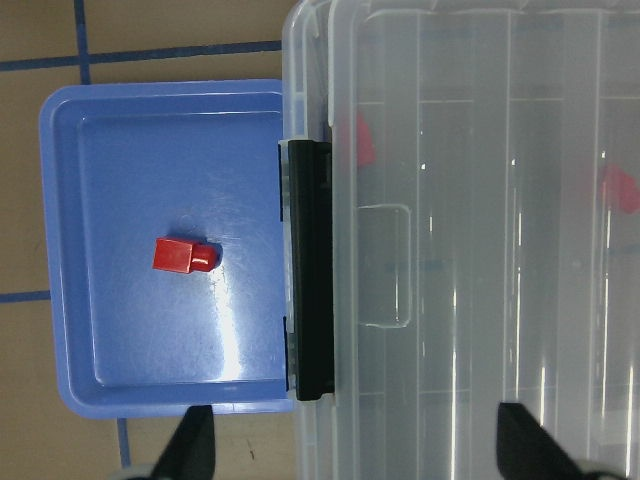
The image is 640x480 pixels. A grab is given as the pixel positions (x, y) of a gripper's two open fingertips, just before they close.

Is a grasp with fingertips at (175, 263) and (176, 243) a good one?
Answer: No

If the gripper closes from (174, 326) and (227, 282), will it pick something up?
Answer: No

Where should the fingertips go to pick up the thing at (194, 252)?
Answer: [[185, 280], [192, 229]]

